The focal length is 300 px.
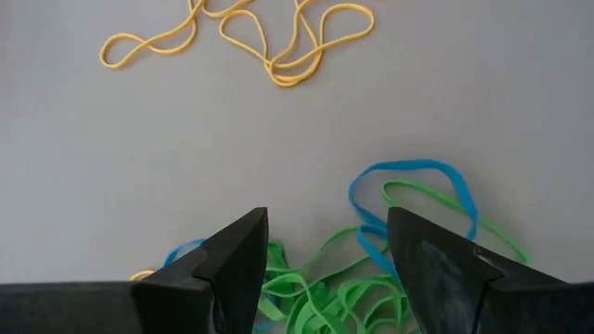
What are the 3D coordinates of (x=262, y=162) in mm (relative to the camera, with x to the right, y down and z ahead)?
(-24, -4, 188)

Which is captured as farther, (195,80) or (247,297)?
(195,80)

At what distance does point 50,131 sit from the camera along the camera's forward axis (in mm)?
219

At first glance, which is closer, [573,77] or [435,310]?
[435,310]

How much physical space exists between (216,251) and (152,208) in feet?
0.457

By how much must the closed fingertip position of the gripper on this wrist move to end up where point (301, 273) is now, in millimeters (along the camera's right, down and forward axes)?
(-9, 36, 51)

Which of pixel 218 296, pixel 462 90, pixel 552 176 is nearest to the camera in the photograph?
pixel 218 296

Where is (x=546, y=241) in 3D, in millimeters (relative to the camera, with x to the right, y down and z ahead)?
(127, 37, 154)

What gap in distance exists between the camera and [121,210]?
19.2cm

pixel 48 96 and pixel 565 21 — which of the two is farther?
pixel 48 96

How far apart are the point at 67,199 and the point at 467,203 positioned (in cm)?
24.9

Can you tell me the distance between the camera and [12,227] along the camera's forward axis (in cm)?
19.9

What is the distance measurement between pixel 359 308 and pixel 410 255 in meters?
0.077

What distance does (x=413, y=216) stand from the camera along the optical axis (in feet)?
0.312

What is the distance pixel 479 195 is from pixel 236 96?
16.2 cm

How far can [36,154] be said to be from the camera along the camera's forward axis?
215 mm

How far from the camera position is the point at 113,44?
23.6cm

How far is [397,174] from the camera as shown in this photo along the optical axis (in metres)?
0.174

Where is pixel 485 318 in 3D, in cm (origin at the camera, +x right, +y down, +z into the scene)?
(3.6, 2.9, 5.8)

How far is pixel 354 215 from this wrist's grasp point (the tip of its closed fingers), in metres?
0.065

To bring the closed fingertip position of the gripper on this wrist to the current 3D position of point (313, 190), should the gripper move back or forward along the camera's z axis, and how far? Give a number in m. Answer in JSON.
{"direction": "forward", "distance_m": 0.069}

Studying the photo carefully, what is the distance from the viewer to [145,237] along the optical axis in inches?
7.27

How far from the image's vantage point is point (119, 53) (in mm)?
232

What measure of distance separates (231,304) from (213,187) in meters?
0.127

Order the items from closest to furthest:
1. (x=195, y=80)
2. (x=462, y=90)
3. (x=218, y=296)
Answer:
(x=218, y=296)
(x=462, y=90)
(x=195, y=80)

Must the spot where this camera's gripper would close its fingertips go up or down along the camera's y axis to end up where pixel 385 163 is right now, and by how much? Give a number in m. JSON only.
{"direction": "up", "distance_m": 0.022}

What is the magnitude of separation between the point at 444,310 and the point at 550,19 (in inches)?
8.53
